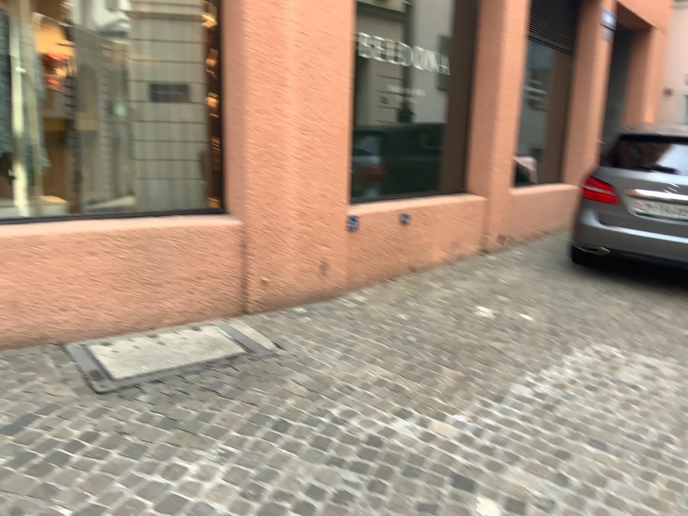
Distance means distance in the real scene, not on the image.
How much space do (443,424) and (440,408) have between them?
159mm

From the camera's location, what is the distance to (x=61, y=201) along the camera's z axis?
367cm

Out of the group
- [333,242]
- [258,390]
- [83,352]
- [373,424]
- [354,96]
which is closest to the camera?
[373,424]

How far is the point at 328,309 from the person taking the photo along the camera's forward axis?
4133mm

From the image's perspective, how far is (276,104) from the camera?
3.72 m

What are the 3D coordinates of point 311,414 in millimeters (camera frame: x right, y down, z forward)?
(-124, 725, 2656)

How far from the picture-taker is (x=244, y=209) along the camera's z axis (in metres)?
3.88

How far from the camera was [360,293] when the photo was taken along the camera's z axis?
15.0ft

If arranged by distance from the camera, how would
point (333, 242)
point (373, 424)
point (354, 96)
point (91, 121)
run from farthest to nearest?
point (354, 96), point (333, 242), point (91, 121), point (373, 424)

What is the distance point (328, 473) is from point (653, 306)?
3885 mm

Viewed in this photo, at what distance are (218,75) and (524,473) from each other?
3109 millimetres

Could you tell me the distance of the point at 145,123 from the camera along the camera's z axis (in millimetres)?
3775

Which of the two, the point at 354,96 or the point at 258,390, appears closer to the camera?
the point at 258,390

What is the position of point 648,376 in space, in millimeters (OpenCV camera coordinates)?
(1887, 720, 3480)

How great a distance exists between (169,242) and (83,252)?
0.50m

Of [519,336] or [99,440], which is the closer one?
[99,440]

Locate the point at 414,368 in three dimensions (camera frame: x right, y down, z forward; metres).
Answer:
(0.44, 0.64, 3.30)

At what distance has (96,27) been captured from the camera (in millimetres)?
3482

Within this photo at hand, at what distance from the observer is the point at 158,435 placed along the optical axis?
2.36 meters

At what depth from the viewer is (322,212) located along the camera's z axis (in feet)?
13.5

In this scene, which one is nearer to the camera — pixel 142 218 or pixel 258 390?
pixel 258 390

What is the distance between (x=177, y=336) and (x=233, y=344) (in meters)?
0.37

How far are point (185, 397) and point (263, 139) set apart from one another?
5.88 feet
